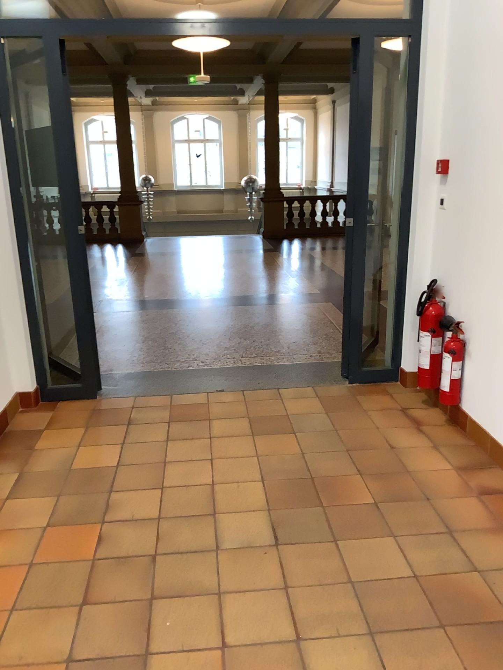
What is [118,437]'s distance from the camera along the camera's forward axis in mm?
3297

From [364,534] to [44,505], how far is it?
4.86ft

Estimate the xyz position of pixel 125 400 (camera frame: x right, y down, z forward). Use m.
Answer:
(-0.86, 0.50, 3.83)

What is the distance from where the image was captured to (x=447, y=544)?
7.62 ft

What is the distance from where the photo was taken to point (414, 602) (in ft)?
6.64

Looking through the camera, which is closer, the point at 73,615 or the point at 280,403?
the point at 73,615

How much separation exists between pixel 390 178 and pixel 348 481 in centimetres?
260

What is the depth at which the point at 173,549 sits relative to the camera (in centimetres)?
232

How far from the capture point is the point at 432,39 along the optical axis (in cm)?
336

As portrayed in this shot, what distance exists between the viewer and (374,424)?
3428mm

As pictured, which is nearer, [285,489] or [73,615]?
[73,615]

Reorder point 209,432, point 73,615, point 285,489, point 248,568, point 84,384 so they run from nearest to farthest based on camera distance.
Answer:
1. point 73,615
2. point 248,568
3. point 285,489
4. point 209,432
5. point 84,384

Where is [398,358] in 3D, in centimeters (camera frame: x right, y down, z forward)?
(108, 23, 409)

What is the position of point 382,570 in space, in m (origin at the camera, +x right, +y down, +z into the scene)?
(0.52, 0.95, 2.18)

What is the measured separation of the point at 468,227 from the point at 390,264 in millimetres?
1324

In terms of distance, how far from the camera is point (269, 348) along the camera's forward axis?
488 cm

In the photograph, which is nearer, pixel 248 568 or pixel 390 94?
pixel 248 568

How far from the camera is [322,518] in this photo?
2516mm

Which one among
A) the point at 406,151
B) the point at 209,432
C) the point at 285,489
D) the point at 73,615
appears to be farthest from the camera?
the point at 406,151

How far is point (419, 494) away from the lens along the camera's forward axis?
106 inches

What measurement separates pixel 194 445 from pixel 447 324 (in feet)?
5.39

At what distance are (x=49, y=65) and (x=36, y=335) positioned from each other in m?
1.70

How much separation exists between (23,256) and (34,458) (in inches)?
50.3
